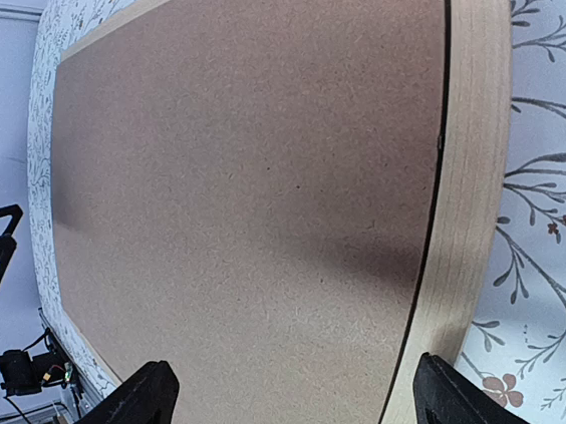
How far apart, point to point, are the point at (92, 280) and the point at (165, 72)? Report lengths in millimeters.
216 mm

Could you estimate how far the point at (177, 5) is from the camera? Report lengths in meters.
0.182 m

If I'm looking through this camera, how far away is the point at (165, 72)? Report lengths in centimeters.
19.2 cm

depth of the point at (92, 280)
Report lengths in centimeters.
29.5 cm

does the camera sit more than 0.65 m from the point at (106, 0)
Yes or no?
no

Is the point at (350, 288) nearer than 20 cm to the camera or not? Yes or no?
yes

